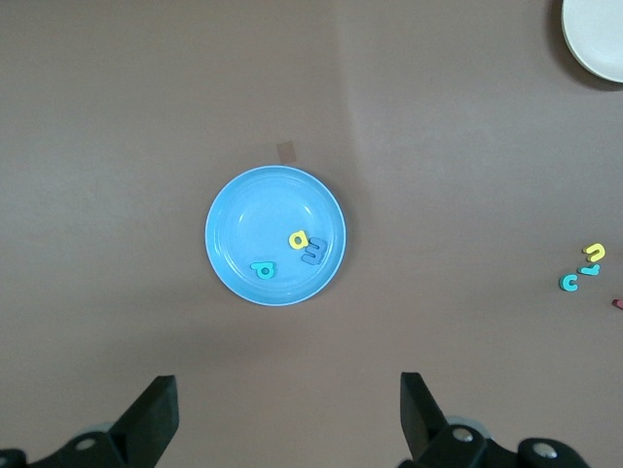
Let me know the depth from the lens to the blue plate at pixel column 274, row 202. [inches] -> 21.5in
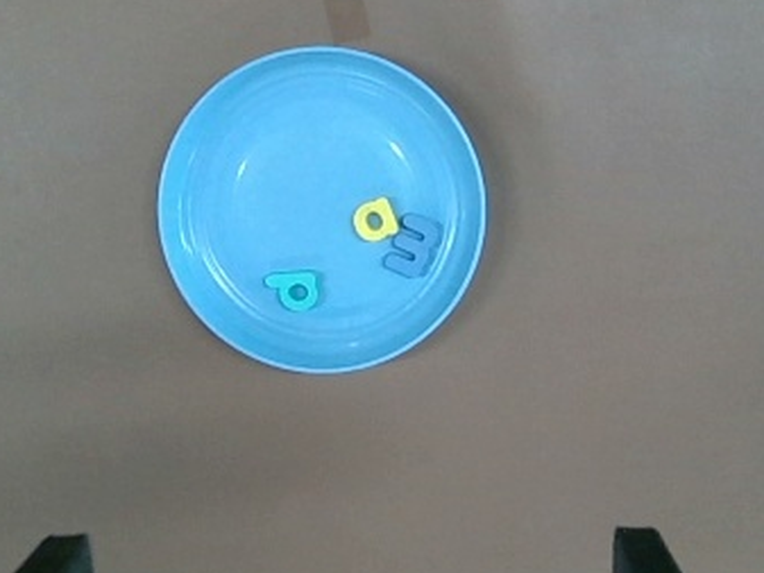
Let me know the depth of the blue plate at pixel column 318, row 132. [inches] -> 21.5in
